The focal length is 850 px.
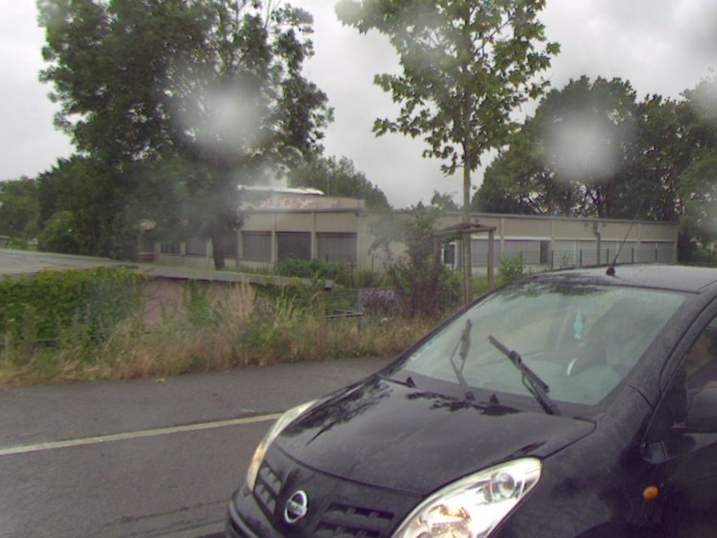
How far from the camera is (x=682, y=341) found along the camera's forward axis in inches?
144

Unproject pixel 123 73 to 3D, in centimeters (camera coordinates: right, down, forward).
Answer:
(-846, -685, 3174)

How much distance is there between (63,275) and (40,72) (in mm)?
17225

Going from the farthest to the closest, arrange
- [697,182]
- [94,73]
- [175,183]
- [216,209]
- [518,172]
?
[518,172] → [697,182] → [175,183] → [216,209] → [94,73]

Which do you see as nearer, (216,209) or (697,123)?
(216,209)

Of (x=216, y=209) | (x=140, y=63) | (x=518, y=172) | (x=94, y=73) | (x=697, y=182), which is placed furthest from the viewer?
(x=518, y=172)

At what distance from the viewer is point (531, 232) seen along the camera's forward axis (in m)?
54.7

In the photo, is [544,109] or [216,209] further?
[544,109]

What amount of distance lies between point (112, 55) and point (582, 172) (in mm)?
48752

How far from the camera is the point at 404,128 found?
12.2 metres

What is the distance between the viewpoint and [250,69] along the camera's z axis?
36.7 metres

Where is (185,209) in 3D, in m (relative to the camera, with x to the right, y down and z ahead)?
(-6.32, -2.12, 32.24)

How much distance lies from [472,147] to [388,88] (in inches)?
68.2

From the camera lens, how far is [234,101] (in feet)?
118

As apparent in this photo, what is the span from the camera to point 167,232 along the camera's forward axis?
110 ft

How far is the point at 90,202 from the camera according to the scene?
34.5 meters

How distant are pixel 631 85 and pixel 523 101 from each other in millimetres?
67474

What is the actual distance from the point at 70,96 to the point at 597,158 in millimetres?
50697

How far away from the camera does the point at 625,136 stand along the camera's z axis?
6956 cm

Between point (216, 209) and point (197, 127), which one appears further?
point (216, 209)

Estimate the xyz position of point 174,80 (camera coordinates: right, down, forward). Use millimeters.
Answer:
(-7146, -7125, 34122)

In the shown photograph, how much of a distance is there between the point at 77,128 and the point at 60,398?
30003mm

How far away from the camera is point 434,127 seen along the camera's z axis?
1220cm
